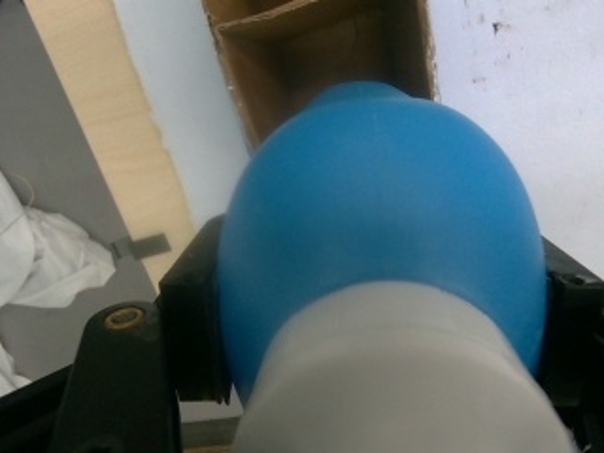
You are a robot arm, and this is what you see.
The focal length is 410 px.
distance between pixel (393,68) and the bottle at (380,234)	30 cm.
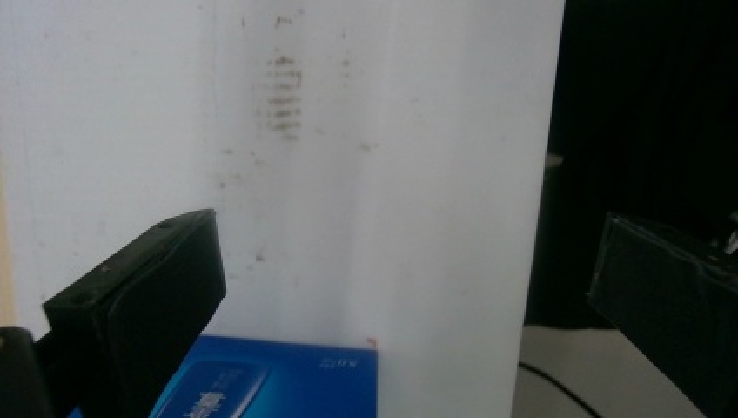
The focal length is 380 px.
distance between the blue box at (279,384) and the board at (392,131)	23 cm.
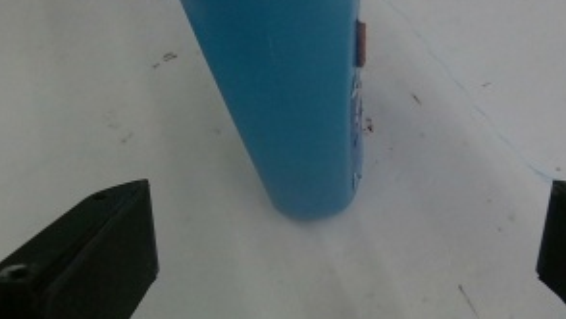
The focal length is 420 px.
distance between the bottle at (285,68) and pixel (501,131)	15 cm.
